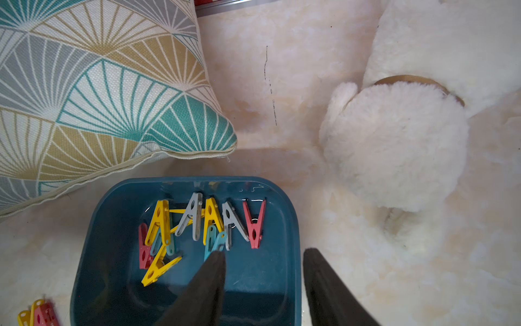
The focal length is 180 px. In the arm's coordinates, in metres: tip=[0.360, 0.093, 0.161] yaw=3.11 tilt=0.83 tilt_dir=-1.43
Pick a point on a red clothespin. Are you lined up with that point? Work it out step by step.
Red clothespin: at (254, 226)
Spot straight below the gripper: (283, 245)
Offset right in the image ≈ -0.037 m
Offset up in the image ≈ 0.020 m
Image right, in the arm's axes = (cos(yaw), sin(yaw)) = (cos(3.11), sin(3.11)) = (-1.000, 0.032)
Image up, in the arm's axes = (-sin(yaw), cos(yaw)) = (-0.032, -1.000)
Move = offset right · image right + offset up · image up = -0.037 · (-1.000, 0.032) + 0.020 · (-0.032, -1.000) = (0.036, -0.021) m
New position = tip + move = (0.360, 0.093) + (0.036, -0.021) = (0.396, 0.072) m
Length of the move = √(0.036² + (-0.021)²) = 0.042 m
Lined up (within 0.02 m)? 0.042 ≥ 0.02, so no
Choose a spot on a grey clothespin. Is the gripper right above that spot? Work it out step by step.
Grey clothespin: at (230, 219)
Spot straight below the gripper: (283, 245)
Offset right in the image ≈ -0.068 m
Offset up in the image ≈ 0.029 m
Image right, in the arm's axes = (cos(yaw), sin(yaw)) = (cos(3.11), sin(3.11)) = (-1.000, 0.032)
Image up, in the arm's axes = (-sin(yaw), cos(yaw)) = (-0.032, -1.000)
Move = offset right · image right + offset up · image up = -0.068 · (-1.000, 0.032) + 0.029 · (-0.032, -1.000) = (0.067, -0.031) m
New position = tip + move = (0.360, 0.093) + (0.067, -0.031) = (0.427, 0.062) m
Length of the move = √(0.067² + (-0.031)²) = 0.074 m
Lined up (within 0.02 m)? 0.074 ≥ 0.02, so no
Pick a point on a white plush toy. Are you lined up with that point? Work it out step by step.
White plush toy: at (445, 53)
Spot straight below the gripper: (283, 245)
Offset right in the image ≈ 0.150 m
Offset up in the image ≈ 0.151 m
Image right, in the arm's axes = (cos(yaw), sin(yaw)) = (cos(3.11), sin(3.11)) = (-1.000, 0.032)
Image up, in the arm's axes = (-sin(yaw), cos(yaw)) = (-0.032, -1.000)
Move = offset right · image right + offset up · image up = 0.150 · (-1.000, 0.032) + 0.151 · (-0.032, -1.000) = (-0.155, -0.146) m
New position = tip + move = (0.360, 0.093) + (-0.155, -0.146) = (0.205, -0.053) m
Length of the move = √((-0.155)² + (-0.146)²) = 0.213 m
Lined up (within 0.02 m)? 0.213 ≥ 0.02, so no
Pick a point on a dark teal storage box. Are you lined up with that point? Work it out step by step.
Dark teal storage box: at (111, 299)
Spot straight below the gripper: (283, 245)
Offset right in the image ≈ -0.212 m
Offset up in the image ≈ -0.061 m
Image right, in the arm's axes = (cos(yaw), sin(yaw)) = (cos(3.11), sin(3.11)) = (-1.000, 0.032)
Image up, in the arm's axes = (-sin(yaw), cos(yaw)) = (-0.032, -1.000)
Move = offset right · image right + offset up · image up = -0.212 · (-1.000, 0.032) + (-0.061) · (-0.032, -1.000) = (0.214, 0.054) m
New position = tip + move = (0.360, 0.093) + (0.214, 0.054) = (0.574, 0.147) m
Length of the move = √(0.214² + 0.054²) = 0.221 m
Lined up (within 0.02 m)? 0.221 ≥ 0.02, so no
